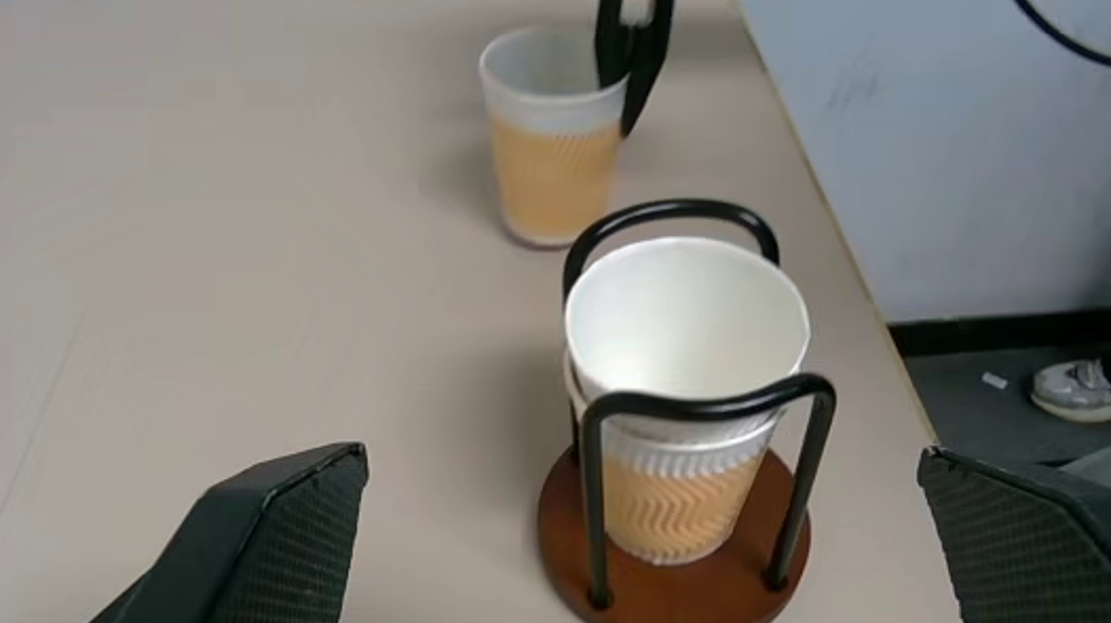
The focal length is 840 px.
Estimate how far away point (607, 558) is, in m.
0.311
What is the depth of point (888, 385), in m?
0.364
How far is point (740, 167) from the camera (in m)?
0.470
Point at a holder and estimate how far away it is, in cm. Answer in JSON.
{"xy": [706, 605], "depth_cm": 29.8}
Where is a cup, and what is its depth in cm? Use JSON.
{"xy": [550, 108], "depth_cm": 37.2}
